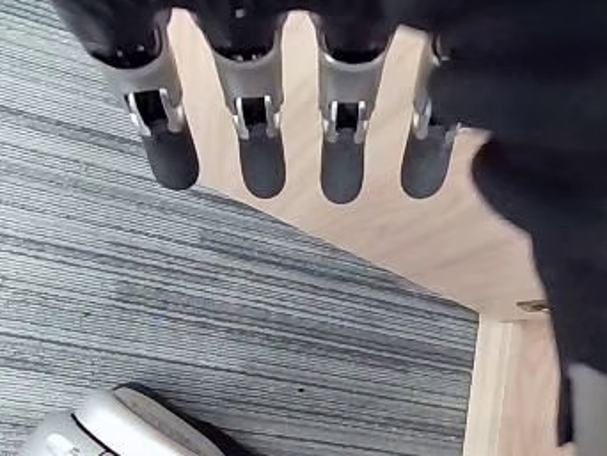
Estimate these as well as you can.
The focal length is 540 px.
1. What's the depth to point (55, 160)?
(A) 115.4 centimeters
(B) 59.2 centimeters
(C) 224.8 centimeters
B
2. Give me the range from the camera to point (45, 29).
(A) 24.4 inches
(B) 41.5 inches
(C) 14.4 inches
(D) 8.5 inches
A
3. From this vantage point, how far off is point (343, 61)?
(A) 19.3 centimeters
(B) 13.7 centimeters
B
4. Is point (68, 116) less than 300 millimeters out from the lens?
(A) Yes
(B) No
B
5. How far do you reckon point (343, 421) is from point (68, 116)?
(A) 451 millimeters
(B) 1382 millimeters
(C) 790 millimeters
A
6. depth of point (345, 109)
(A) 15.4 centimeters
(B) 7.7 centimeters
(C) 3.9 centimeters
A
